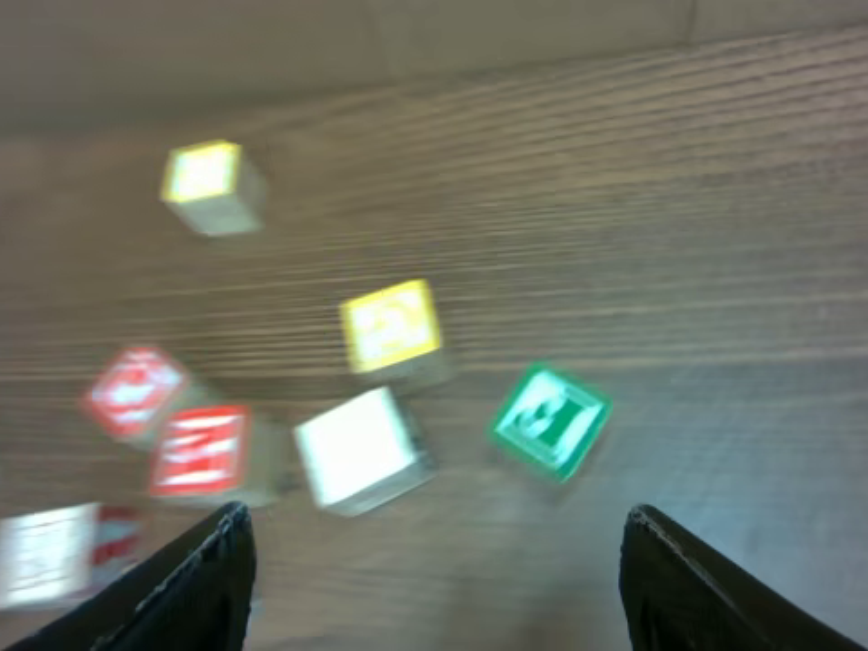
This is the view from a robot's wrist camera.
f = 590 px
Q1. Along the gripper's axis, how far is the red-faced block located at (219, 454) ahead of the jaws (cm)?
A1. 9.6 centimeters

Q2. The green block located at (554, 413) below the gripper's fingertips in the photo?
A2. No

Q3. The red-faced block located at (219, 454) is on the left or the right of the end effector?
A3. Left

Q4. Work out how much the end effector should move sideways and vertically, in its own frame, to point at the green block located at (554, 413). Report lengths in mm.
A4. 37 millimeters right / 31 millimeters down

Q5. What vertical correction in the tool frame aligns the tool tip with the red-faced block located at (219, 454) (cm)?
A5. 5.6 centimeters down

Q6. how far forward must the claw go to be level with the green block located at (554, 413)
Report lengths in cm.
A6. 8.5 centimeters

